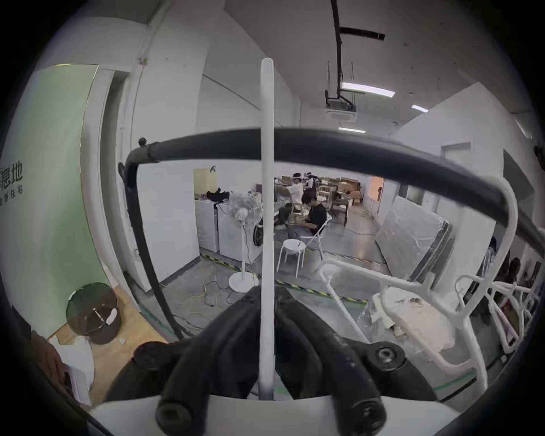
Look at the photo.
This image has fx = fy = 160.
Input: How far back from the lens is the surface at (170,268)? Measure in meters.
Output: 1.70
Input: Can you tell if the surface at (139,169) is closer to the camera than the surface at (173,119)? Write 1 for yes and 0 for no.
Output: 1
Input: From this vantage point, how far off is the surface at (183,298)? Measure in meters.
Output: 1.52
Input: Give me the range from the camera to the surface at (216,273). Measure in meters.
Output: 2.07
